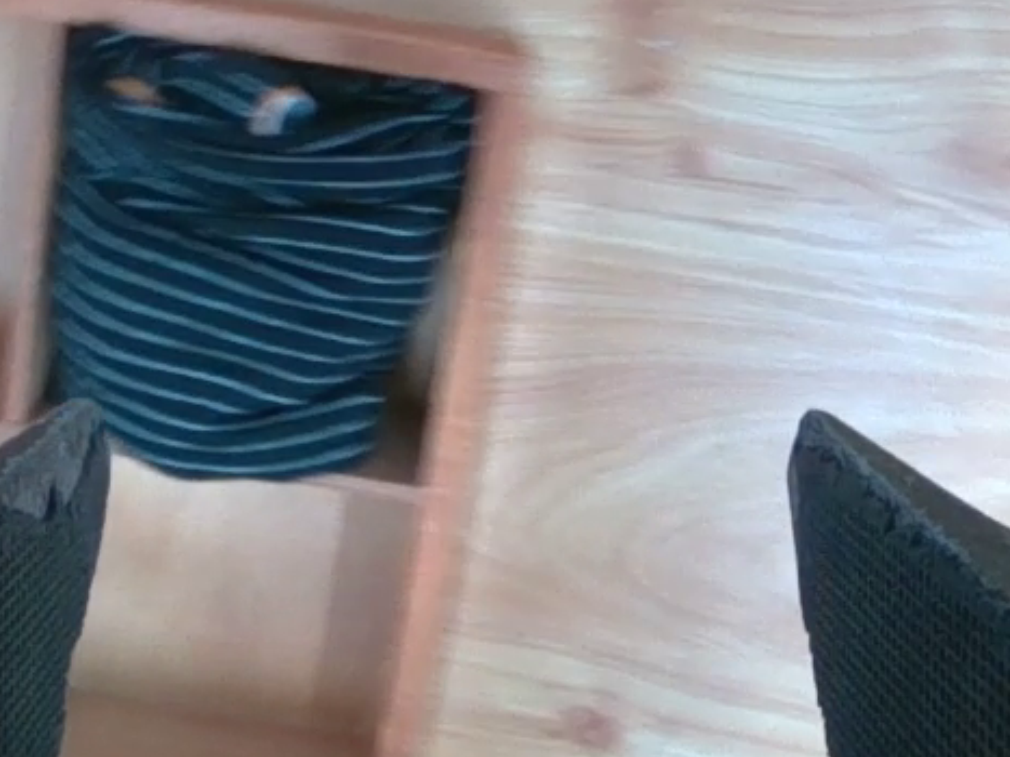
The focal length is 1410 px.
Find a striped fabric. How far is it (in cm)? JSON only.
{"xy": [256, 167], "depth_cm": 26.0}
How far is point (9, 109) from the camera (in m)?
0.310
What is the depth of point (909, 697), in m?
0.110
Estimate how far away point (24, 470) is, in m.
0.122
